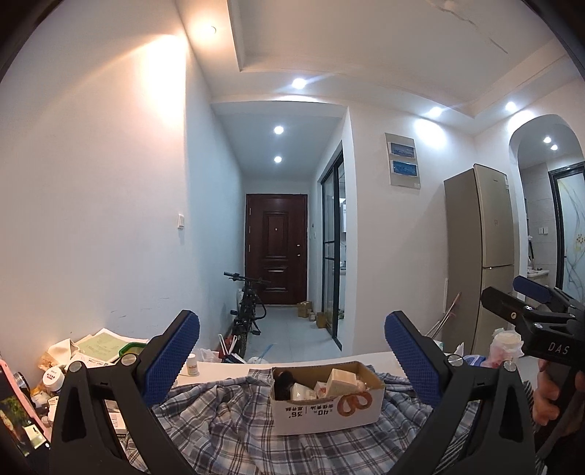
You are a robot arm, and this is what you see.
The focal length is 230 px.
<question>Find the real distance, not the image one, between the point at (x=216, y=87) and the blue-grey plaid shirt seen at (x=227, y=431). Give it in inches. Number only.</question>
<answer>85.8</answer>
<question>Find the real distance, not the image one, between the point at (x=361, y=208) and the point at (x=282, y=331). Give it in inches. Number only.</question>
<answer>78.8</answer>
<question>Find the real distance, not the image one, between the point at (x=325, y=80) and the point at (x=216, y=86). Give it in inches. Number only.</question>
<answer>36.8</answer>
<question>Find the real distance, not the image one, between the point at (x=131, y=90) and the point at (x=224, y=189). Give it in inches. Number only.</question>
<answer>76.0</answer>
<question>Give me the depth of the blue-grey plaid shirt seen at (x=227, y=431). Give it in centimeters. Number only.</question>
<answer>29.5</answer>
